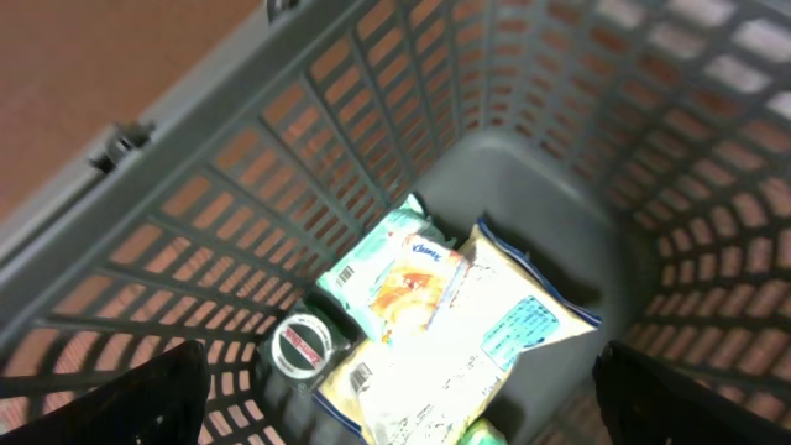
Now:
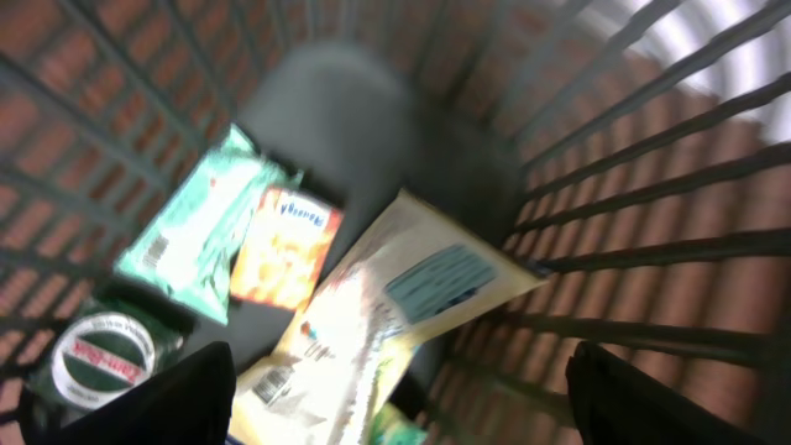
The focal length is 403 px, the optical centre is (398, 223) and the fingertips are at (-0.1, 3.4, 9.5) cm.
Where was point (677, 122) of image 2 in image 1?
out of view
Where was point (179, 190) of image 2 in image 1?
[366, 235]
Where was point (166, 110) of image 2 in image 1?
[362, 171]
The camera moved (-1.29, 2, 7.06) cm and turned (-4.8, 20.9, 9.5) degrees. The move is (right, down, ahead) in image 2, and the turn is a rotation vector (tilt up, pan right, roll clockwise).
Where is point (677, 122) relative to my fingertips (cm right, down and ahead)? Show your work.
In image 1: out of view, so can't triangulate
Depth ≈ 20.1 cm
Right of the camera ≈ 14.1 cm
Down from the camera ≈ -5.1 cm
From the fingertips = (right, down, depth) − fingertips = (14.1, -5.1, 20.1) − (-0.1, 3.4, 9.5) = (14.2, -8.5, 10.6) cm
Between the fingers? no
